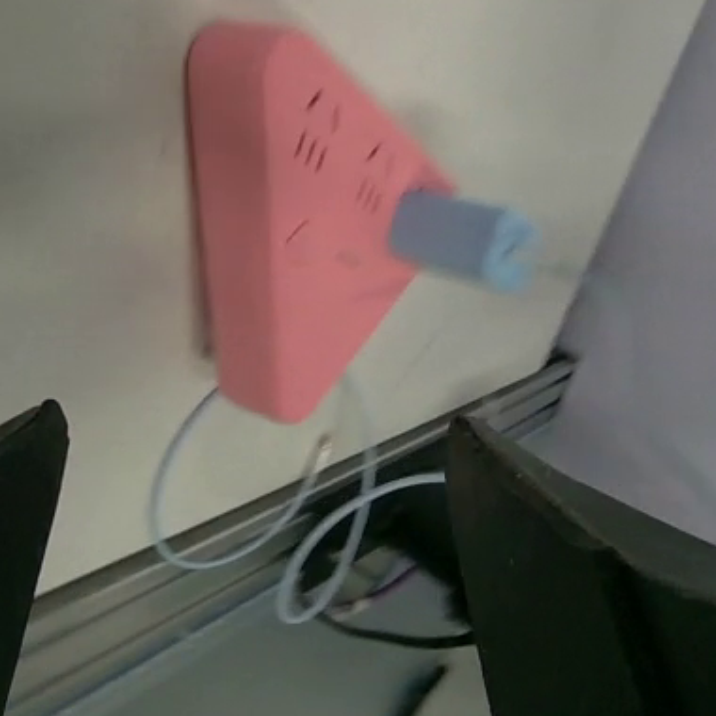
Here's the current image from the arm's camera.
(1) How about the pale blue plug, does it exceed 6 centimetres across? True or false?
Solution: False.
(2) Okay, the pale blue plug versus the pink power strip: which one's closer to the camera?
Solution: The pink power strip.
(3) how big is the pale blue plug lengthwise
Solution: About 5.9 centimetres.
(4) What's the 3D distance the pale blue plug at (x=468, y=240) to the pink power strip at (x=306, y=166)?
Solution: About 7.2 centimetres.
